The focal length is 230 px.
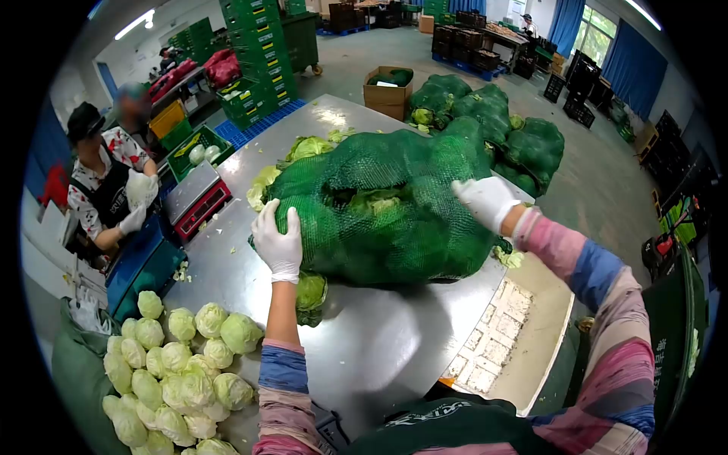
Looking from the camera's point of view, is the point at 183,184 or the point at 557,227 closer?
the point at 557,227

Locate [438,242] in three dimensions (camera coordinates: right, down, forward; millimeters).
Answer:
(154, 27, 543)

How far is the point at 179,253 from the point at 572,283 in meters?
1.175

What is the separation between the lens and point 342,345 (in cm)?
58.6

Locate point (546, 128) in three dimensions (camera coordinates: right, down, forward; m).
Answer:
(1.277, -0.761, 1.233)

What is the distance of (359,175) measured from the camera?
0.460 metres

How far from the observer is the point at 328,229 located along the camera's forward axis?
42.7 centimetres

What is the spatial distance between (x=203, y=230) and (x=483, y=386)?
145.2 cm

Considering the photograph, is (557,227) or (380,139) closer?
(557,227)

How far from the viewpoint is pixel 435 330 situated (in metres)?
0.694

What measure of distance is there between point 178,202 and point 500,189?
1.090m

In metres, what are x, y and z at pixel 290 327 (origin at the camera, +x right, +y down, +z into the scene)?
(-0.134, 0.157, 0.339)

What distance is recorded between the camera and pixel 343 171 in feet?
1.490

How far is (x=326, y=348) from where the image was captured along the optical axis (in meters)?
0.579

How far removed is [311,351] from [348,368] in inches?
4.52

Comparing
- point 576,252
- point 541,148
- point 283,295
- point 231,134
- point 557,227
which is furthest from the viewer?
point 231,134

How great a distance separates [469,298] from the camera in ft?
2.112

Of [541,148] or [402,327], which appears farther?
[541,148]

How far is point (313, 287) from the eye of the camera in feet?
1.872

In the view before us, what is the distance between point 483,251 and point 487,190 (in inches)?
12.02

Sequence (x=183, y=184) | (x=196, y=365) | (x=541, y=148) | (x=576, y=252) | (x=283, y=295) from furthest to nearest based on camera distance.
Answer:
(x=541, y=148)
(x=183, y=184)
(x=196, y=365)
(x=283, y=295)
(x=576, y=252)

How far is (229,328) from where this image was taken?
0.494 metres

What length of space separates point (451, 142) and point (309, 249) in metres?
0.432
